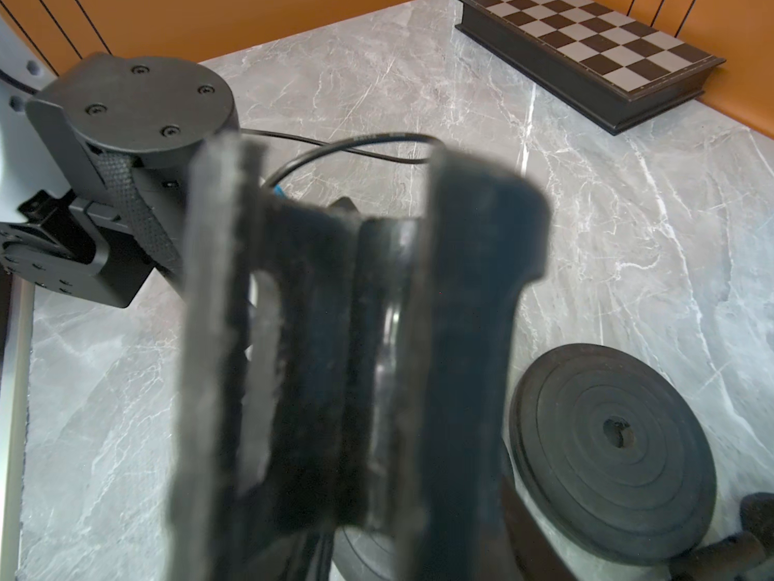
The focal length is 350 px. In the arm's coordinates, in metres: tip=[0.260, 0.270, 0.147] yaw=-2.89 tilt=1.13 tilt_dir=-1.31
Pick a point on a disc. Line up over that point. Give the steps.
Disc: pixel (609, 443)
Spot straight below the gripper: (410, 511)
Offset right in the picture ≈ 0.112 m
Offset up in the picture ≈ 0.028 m
Picture right, in the arm's axes = (cos(yaw), sin(yaw)) = (cos(-2.89), sin(-2.89)) = (-0.969, -0.249)
Picture up, in the arm's axes = (-sin(yaw), cos(yaw)) = (0.249, -0.969)
Move = offset right · picture right + offset up · picture up = 0.112 · (-0.969, -0.249) + 0.028 · (0.249, -0.969) = (-0.102, -0.055) m
Goal = tip + move = (0.260, 0.270) + (-0.102, -0.055) = (0.158, 0.215) m
Length of the move = √((-0.102)² + (-0.055)²) = 0.116 m
Lined up before moving (within 0.02 m)? 0.116 ≥ 0.02, so no
